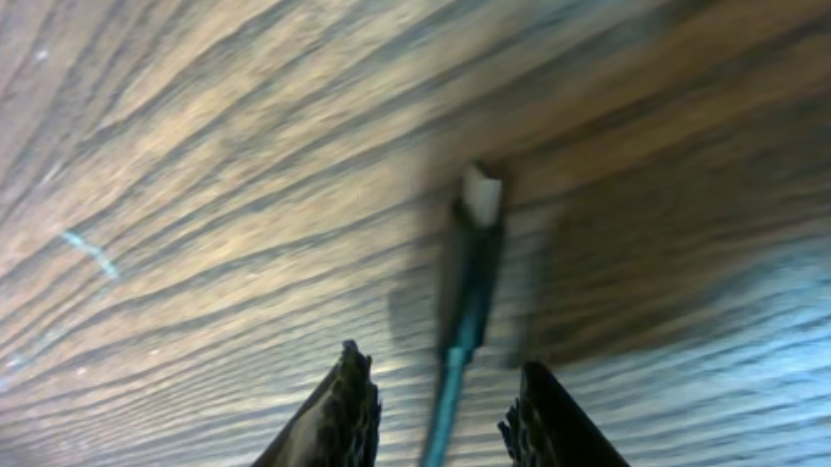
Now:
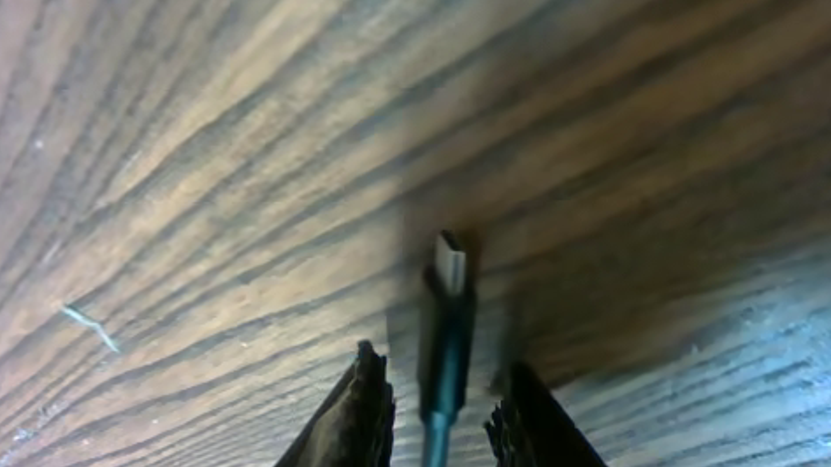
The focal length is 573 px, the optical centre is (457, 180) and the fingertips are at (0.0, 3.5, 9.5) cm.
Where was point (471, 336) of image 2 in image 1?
[497, 274]
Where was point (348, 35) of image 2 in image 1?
out of view
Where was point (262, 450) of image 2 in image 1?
[263, 385]
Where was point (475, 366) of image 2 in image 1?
[499, 305]
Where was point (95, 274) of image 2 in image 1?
[97, 198]
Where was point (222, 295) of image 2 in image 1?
[231, 223]
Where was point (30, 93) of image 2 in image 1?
out of view
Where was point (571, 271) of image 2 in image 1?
[609, 208]
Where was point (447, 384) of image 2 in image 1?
[468, 323]
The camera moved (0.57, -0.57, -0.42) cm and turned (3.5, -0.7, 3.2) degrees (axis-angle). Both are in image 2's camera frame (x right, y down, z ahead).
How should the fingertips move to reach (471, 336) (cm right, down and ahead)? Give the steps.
Same point in image 1: (497, 274)
Lens distortion: small
Corrected for the turn = (497, 274) rotated by (-3.5, 0.7, -3.2) degrees = (511, 308)
Shift in x = 511 - 471 = 40 px
Pixels from centre = 511 - 457 = 54 px
Depth = (focal length * move right - pixels from centre * move ahead) / shift = (573 * 0.57 - 54 * (-0.42)) / 40 = (326.61 - (-22.68)) / 40 = 349.29 / 40 = 8.7 cm
Right of the camera = (x - centre x) * depth / focal length = (471 - 457) * 8.7 / 573 = 0.2 cm
Down from the camera = (y - centre y) * depth / focal length = (336 - 180) * 8.7 / 573 = 2.4 cm
From the fingertips = (right, down, depth) - fingertips = (0.2, 2.4, 8.7) - (0.0, 3.5, 9.5) = (0.2, -1.1, -0.8) cm
Would the fingertips close on that exact spot? maybe
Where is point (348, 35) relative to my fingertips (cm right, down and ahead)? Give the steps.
Same point in image 1: out of view, so can't triangulate
Depth ≈ 8.0 cm
Right of the camera = (x - centre x) * depth / focal length = (348 - 457) * 8.0 / 573 = -1.5 cm
Down from the camera = (y - centre y) * depth / focal length = (35 - 180) * 8.0 / 573 = -2.0 cm
From the fingertips = (right, down, depth) - fingertips = (-1.5, -2.0, 8.0) - (0.0, 3.5, 9.5) = (-1.5, -5.5, -1.5) cm
Would the fingertips close on that exact spot? no
